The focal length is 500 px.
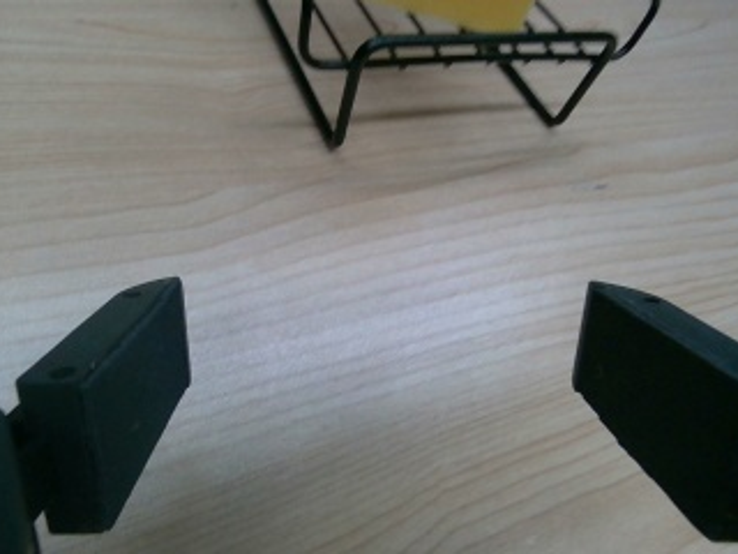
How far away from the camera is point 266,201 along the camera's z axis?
6.41 inches

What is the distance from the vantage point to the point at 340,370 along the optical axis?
0.138 metres

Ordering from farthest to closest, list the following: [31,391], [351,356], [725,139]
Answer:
1. [725,139]
2. [351,356]
3. [31,391]

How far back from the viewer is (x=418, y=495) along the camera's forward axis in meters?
0.126

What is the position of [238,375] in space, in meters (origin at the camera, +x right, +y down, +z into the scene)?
(-0.034, 0.026, 0.129)

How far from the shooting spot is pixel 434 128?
20.7 centimetres

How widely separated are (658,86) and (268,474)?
0.280 metres

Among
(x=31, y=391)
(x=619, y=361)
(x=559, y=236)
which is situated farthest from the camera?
(x=559, y=236)

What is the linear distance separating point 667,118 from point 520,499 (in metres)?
0.217

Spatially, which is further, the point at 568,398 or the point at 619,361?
the point at 568,398

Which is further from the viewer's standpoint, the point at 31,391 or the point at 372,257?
the point at 372,257

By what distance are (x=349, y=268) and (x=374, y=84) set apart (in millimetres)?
97

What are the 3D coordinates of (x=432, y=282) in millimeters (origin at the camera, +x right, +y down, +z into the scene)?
(20, 2, 163)

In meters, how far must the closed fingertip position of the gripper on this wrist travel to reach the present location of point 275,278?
0.046

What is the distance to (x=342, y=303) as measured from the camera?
15.0cm

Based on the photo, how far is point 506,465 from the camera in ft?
0.447

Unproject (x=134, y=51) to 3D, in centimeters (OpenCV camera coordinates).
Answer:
(-9.0, -8.7, 18.5)

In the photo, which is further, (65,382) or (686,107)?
(686,107)

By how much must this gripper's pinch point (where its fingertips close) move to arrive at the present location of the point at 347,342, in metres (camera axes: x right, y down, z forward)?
(-0.008, 0.011, 0.029)

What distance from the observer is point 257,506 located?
0.114 m

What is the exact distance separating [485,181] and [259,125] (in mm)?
88

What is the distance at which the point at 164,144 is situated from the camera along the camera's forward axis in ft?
0.541

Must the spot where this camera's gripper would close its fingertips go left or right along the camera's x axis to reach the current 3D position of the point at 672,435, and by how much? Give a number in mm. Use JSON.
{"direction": "right", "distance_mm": 44}

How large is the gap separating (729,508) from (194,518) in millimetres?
98

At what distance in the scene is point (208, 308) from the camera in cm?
13.7

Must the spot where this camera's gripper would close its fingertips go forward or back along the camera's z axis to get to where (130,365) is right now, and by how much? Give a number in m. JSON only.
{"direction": "back", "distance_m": 0.042}
